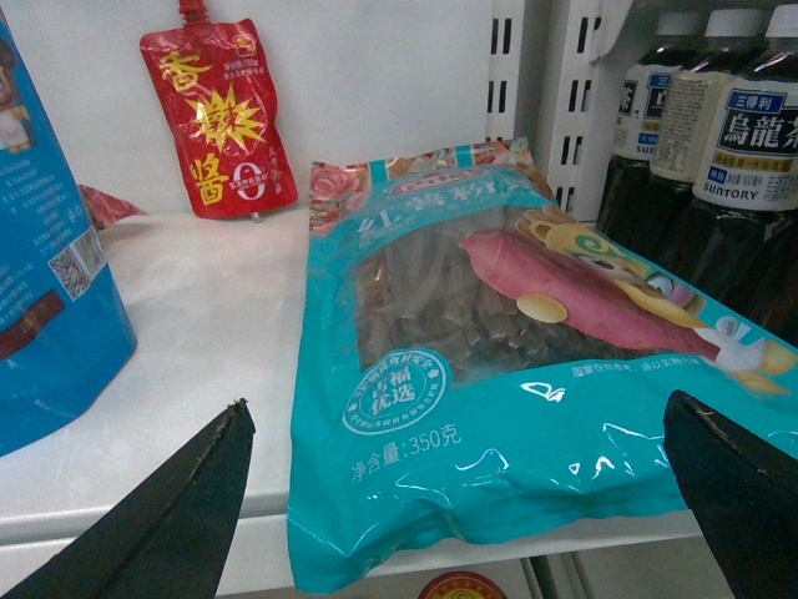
[request] How far forward, along the gripper's axis, is the red pouch at 218,119 from the tips of the jaws? I need it in centimetres. Reply in plain English.
[reply] The forward offset of the red pouch at 218,119 from the gripper's fingertips along the gripper's axis is 36.0 cm.
[request] left or right of the gripper, the red pouch at 218,119? Reply in plain English.
[reply] From the hand's current position, the red pouch at 218,119 is to the left.
[request] How distant is the blue bag at 50,287 from the gripper fingertips? I need it in centimetres. Reply in plain English.
[reply] The Euclidean distance from the gripper fingertips to the blue bag at 50,287 is 19.7 cm.
